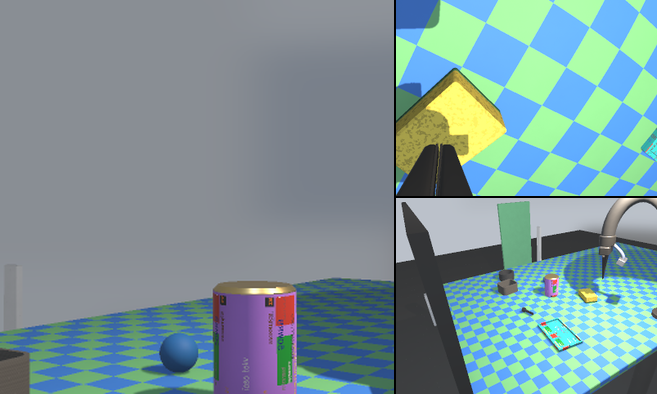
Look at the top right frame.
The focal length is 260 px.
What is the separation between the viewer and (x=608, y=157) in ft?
1.021

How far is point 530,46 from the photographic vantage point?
0.736ft

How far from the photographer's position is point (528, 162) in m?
0.280

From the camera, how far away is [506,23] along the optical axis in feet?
0.690

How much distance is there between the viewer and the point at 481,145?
0.699ft

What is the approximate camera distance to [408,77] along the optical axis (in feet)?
0.680

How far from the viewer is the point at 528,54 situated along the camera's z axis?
0.746 ft

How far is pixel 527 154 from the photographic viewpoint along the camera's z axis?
27.5 cm
